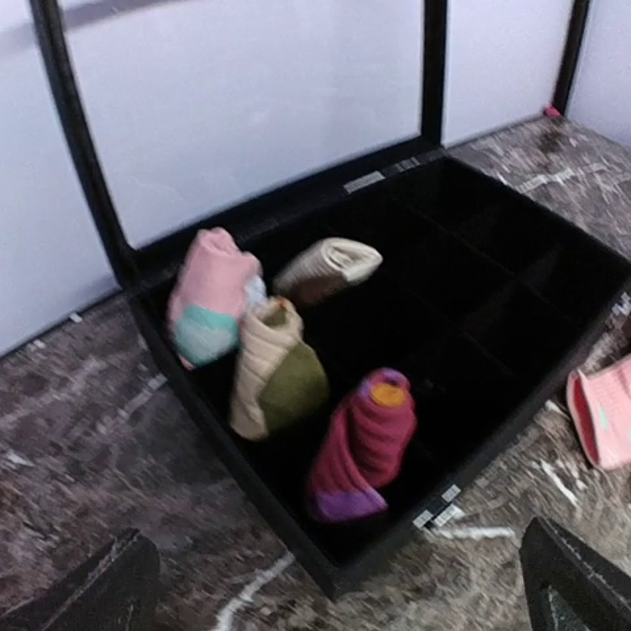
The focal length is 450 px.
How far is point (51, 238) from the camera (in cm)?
35.8
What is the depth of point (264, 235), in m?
0.349
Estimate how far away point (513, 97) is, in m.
0.692
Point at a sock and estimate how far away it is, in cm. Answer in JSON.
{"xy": [281, 387], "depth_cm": 26.6}
